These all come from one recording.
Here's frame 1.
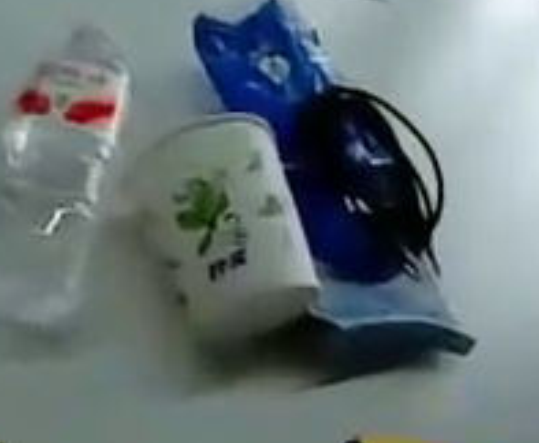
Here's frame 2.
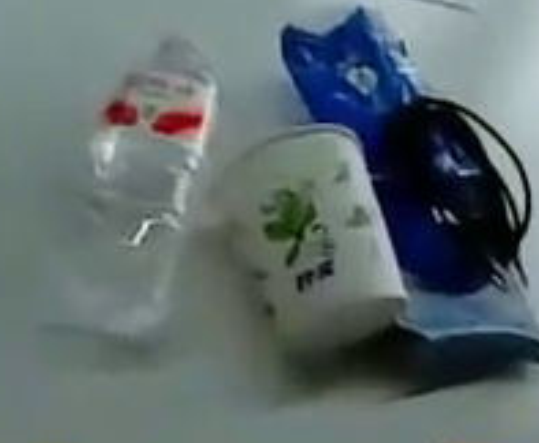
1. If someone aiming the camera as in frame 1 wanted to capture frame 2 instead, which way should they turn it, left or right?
left
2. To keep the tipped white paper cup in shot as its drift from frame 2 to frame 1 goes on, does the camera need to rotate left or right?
left
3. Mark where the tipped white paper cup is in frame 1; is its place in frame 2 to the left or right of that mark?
right
